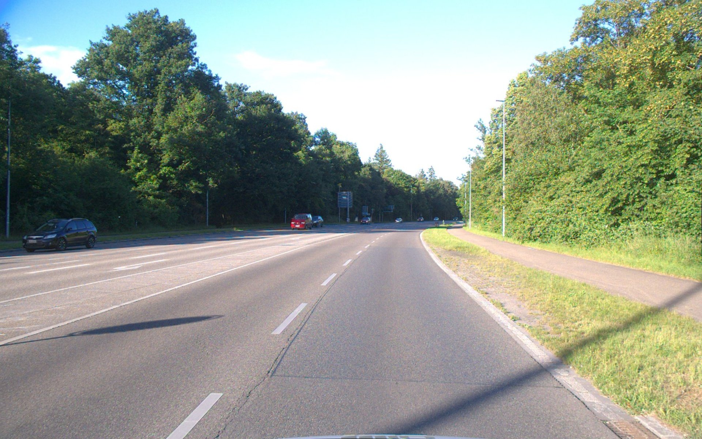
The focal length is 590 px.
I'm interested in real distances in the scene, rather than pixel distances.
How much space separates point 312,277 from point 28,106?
30.7m

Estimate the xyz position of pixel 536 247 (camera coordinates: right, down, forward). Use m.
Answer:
(9.53, 1.57, 31.33)

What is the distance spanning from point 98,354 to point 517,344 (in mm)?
5196

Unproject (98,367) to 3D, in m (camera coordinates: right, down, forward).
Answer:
(-2.73, 1.52, 6.23)

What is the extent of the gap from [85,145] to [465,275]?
58096 millimetres

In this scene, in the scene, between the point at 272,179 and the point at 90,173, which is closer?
the point at 90,173

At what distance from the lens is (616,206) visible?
24423 mm

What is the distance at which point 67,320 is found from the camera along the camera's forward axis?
8.85 metres

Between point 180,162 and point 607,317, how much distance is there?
66.8 m

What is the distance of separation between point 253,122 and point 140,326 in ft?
232

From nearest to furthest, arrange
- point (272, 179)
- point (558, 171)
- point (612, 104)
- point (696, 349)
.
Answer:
1. point (696, 349)
2. point (612, 104)
3. point (558, 171)
4. point (272, 179)

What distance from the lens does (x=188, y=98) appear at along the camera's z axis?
6190 centimetres

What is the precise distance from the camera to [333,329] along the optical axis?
8.58 metres

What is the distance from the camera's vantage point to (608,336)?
787 cm

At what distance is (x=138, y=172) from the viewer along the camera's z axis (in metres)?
69.8

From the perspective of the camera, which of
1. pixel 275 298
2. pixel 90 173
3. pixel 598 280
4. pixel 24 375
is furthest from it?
pixel 90 173

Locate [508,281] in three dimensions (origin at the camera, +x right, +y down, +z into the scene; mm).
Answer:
(4067, 1691, 15888)

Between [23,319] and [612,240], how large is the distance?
71.2 feet

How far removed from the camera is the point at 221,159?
6406 cm

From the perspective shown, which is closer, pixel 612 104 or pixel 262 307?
pixel 262 307

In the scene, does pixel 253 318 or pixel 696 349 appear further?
pixel 253 318

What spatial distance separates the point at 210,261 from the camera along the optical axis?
2130 cm

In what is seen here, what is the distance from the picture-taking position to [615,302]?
37.1ft
